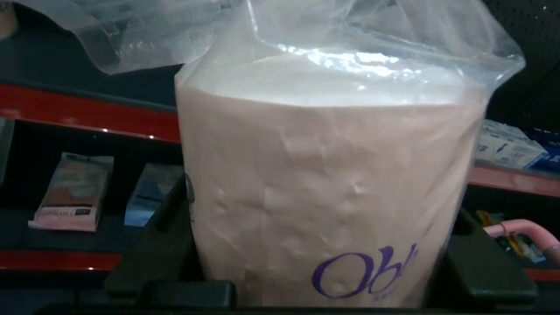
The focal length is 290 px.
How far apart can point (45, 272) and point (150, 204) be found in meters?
0.23

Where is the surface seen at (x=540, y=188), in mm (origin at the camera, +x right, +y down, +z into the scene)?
(527, 64, 581)

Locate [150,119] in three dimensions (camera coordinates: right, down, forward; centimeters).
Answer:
(-15.7, -4.5, 34.5)

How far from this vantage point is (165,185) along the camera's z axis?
0.68 m

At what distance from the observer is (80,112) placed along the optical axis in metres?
0.33

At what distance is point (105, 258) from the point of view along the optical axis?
581 mm

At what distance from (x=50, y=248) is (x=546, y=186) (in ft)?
3.32

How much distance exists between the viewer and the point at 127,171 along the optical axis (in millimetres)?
700

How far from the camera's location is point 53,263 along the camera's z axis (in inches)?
22.20

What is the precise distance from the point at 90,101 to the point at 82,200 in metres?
0.37

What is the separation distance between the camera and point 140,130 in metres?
0.34

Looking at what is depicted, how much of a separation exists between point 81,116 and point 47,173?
0.45m

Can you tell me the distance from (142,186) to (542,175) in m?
0.85

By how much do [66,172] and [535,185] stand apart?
990 mm

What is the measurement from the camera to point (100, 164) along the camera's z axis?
67.8 centimetres

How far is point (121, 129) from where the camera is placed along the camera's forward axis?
0.34 metres

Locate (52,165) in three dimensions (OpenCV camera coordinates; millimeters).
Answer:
(-531, 20, 659)

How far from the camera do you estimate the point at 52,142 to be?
679 millimetres
